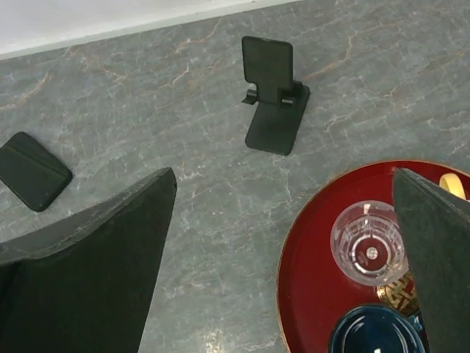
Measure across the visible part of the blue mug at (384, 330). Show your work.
Actual span ≈ 7.5 cm
Edges: (333, 330), (415, 330)
Apparent span = 415 - 333 = 82 px
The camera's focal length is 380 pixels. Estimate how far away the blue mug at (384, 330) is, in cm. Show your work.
Distance from the camera = focal length · actual span / apparent span = 380 · 7.5 / 82 = 34.8 cm
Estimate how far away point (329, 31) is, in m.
0.630
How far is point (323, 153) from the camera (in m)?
0.534
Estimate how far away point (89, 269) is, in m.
0.086
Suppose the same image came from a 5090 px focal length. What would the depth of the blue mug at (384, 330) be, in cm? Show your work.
Distance from the camera = focal length · actual span / apparent span = 5090 · 7.5 / 82 = 465.5 cm
